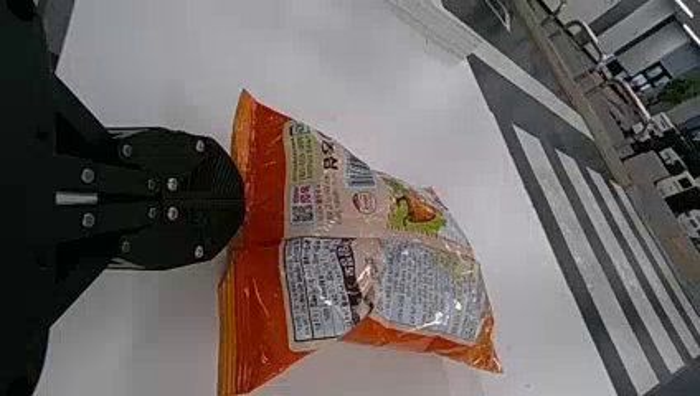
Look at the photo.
Estimate the distance from the camera to pixel 652,251. Use feet. No need to be exact. Write numbers in words. Answer: fifteen feet
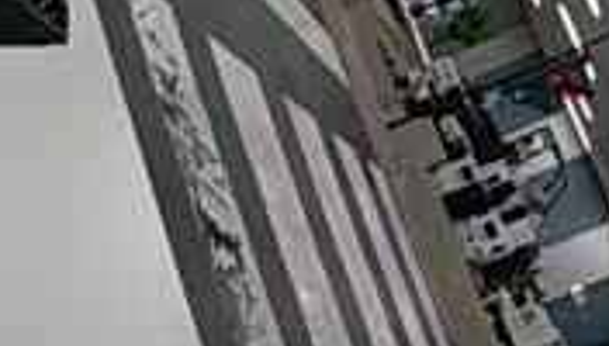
Estimate the distance from the camera to pixel 468,153. Use feet. No need to be exact. Write numbers in words. Answer: thirty-one feet
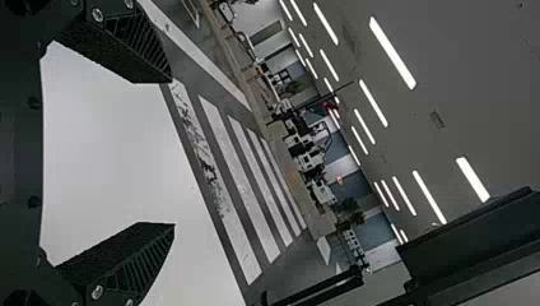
Estimate the distance from the camera to pixel 441,23. Use feet. No need to be exact. Write numbers in words. Answer: nine feet
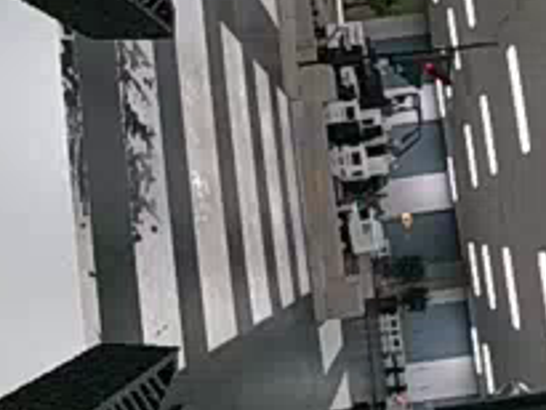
Estimate the distance from the camera to pixel 350,27. Use feet. No need to be exact. Write numbers in words. Answer: thirty-one feet
